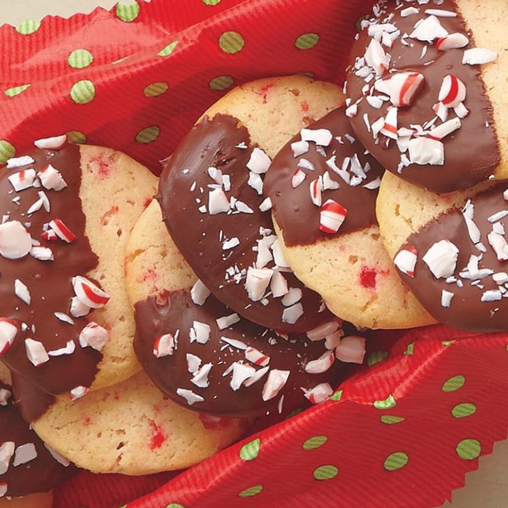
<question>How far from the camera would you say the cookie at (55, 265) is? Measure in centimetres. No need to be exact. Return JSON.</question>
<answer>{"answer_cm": 29}</answer>
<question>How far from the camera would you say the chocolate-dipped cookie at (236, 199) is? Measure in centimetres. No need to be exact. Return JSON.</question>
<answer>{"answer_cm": 29}</answer>
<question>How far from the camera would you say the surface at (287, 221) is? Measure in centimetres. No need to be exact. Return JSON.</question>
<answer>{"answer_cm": 28}</answer>
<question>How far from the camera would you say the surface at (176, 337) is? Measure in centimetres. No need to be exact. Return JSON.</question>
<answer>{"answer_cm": 29}</answer>
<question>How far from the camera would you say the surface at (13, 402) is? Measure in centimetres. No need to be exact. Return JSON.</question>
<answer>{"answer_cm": 31}</answer>
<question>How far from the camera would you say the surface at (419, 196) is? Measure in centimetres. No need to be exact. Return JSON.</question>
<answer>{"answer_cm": 28}</answer>
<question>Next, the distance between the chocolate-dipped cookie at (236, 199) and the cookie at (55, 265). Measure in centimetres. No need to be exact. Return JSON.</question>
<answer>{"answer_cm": 5}</answer>
